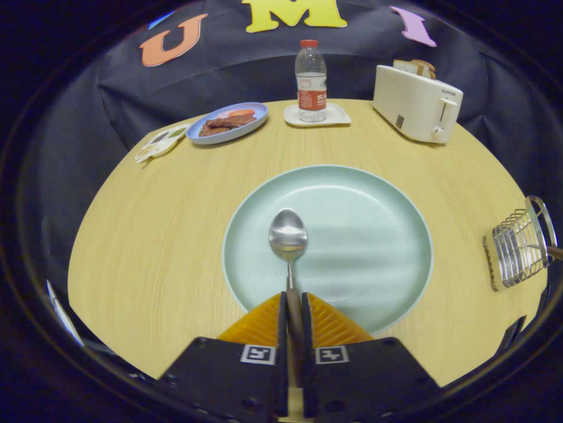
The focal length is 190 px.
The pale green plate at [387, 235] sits 18 centimeters from the camera.
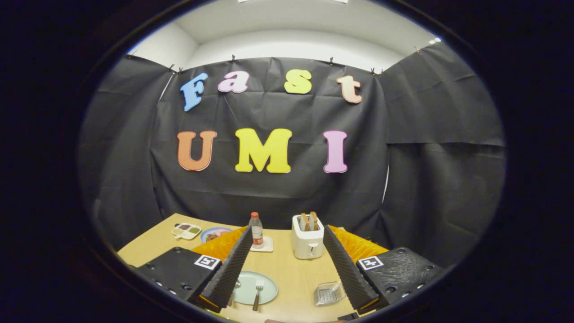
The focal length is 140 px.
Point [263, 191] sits 86 centimeters from the camera.
